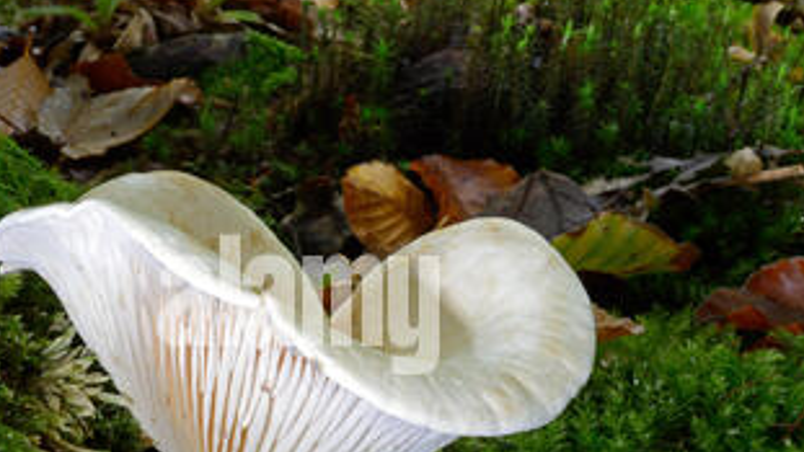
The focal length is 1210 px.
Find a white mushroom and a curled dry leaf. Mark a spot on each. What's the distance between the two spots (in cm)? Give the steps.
White mushroom: at (296, 360), depth ~ 24.5 cm
Curled dry leaf: at (107, 114), depth ~ 44.7 cm
Offset across the image ~ 11.2 cm
Depth offset = 44.7 - 24.5 = 20.2 cm
Distance = sqrt(offset across the image**2 + depth offset**2) = sqrt(11.2**2 + 20.2**2) = 23.1 cm
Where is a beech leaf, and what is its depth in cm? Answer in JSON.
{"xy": [624, 249], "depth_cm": 36.5}
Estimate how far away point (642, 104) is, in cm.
44.4
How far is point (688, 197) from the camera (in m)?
0.41
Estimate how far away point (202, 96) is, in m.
0.49
